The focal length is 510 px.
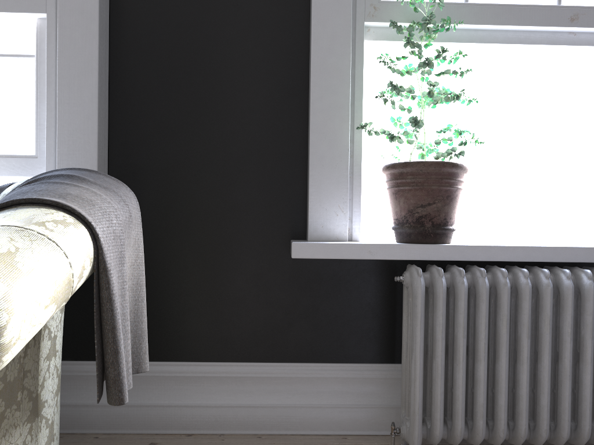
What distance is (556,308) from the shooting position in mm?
2173

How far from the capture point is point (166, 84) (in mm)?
2399

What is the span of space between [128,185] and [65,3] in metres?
0.83

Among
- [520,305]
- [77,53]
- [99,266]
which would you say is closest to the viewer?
[99,266]

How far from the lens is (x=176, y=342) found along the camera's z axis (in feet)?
7.96

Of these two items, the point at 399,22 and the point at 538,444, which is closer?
the point at 538,444

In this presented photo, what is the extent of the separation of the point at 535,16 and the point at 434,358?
5.25ft

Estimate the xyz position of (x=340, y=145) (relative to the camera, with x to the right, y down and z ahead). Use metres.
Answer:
(0.19, -0.39, 2.29)

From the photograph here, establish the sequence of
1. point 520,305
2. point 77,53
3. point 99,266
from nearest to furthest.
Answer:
point 99,266 < point 520,305 < point 77,53

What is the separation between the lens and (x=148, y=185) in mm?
2408

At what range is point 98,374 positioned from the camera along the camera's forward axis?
3.62 ft

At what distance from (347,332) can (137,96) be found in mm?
1484

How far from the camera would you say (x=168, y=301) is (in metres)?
2.42

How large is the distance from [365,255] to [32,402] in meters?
1.32

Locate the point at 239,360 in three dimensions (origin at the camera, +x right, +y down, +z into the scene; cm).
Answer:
(-27, 60, 243)

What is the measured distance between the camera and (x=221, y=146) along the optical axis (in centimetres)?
241

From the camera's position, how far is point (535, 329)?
2179 mm

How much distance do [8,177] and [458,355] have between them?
2124 mm

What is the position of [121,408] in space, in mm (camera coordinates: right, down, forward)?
(-816, 817, 2392)

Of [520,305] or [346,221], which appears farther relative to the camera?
[346,221]

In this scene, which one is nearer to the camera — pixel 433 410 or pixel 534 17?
pixel 433 410

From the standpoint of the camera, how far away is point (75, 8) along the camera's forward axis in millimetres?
2246

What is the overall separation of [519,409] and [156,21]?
7.65 ft
